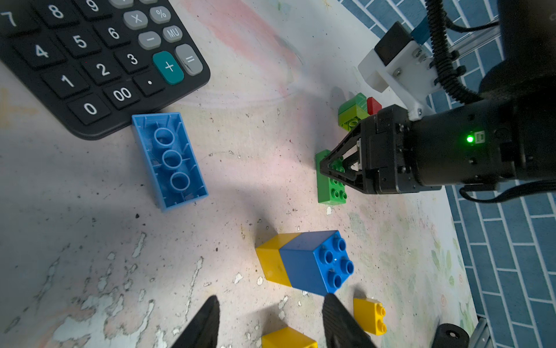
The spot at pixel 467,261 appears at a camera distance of 58 centimeters.
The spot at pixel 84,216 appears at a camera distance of 12 centimeters.
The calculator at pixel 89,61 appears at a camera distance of 13 centimeters.
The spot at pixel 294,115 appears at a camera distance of 25 centimeters.
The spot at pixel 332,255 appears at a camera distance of 13 centimeters.
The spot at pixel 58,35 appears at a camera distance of 12 centimeters.
